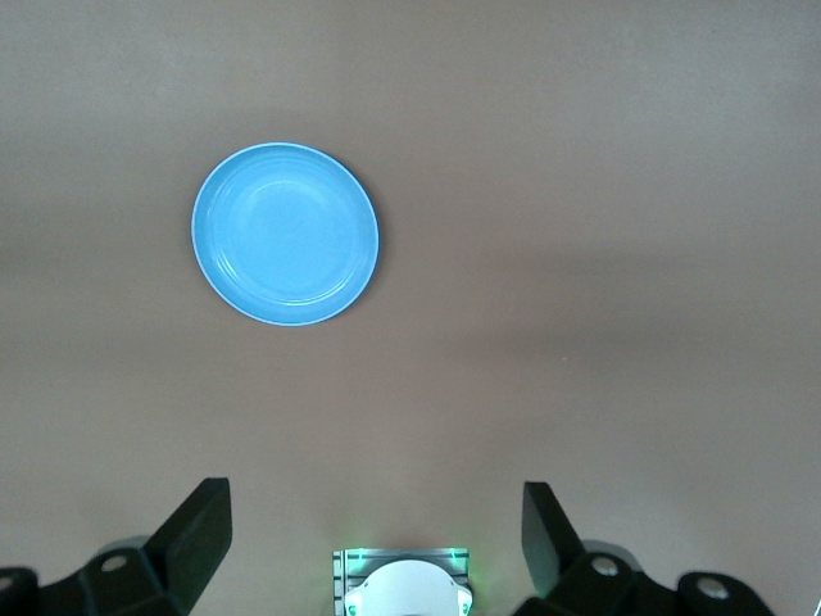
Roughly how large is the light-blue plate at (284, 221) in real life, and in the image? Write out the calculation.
True size ≈ 19.8 cm
Opposite edges: (218, 166), (352, 301)
Apparent size = sqrt((352 - 218)^2 + (301 - 166)^2) = 190 px
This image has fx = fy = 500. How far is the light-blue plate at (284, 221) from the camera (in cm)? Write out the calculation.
Depth = focal length * true size / apparent size = 500 * 19.8 / 190 = 52.1 cm
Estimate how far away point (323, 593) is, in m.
0.723
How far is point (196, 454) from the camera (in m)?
0.639
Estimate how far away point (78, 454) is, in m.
0.632
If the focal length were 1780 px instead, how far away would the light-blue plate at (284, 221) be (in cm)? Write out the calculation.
Depth = focal length * true size / apparent size = 1780 * 19.8 / 190 = 185.5 cm
